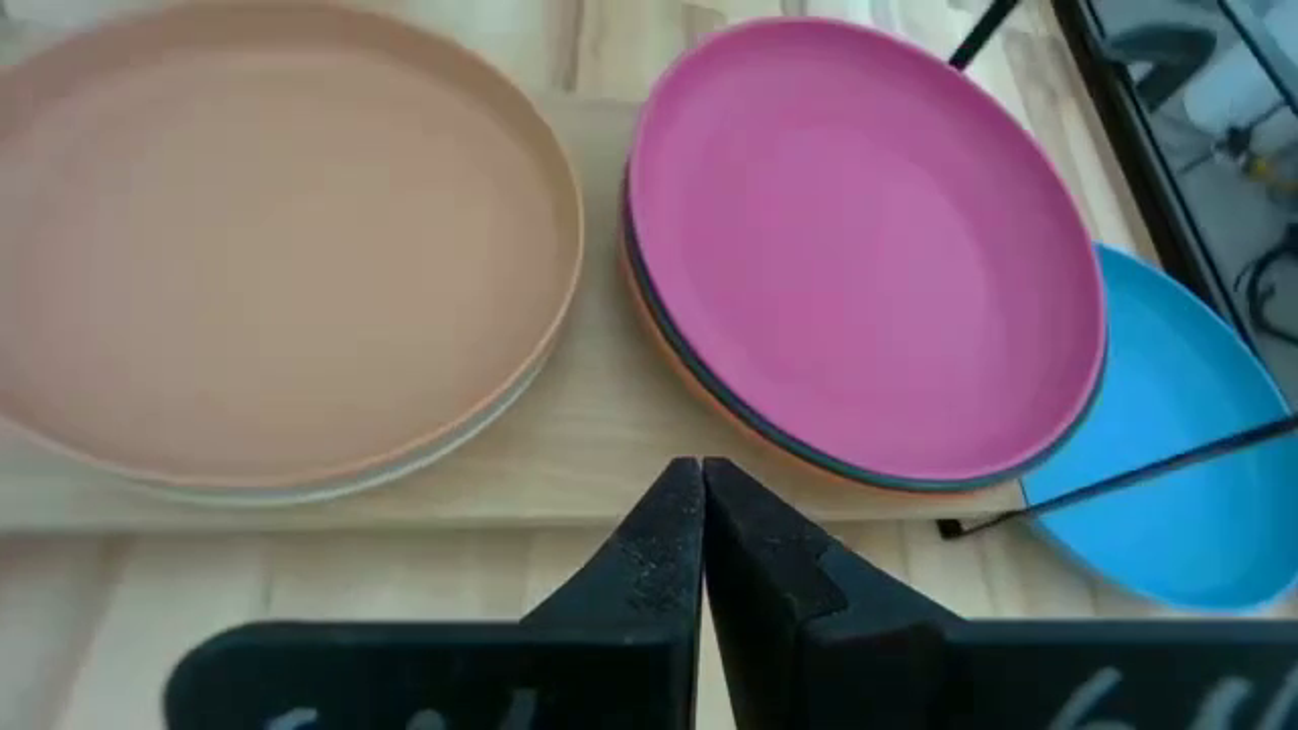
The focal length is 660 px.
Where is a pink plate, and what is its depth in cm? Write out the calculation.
Location: (873, 266)
Edge pixels: (677, 62), (1056, 440)
Span in the image = √((1056 - 677)² + (440 - 62)²) = 535 px
True span ≈ 19.2 cm
Depth = focal length × true span / span in the image = 660 × 19.2 / 535 = 23.7 cm
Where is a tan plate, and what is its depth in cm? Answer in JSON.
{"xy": [291, 201], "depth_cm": 24.1}
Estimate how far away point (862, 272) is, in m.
0.260
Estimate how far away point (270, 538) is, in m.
0.225
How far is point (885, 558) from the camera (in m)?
0.282
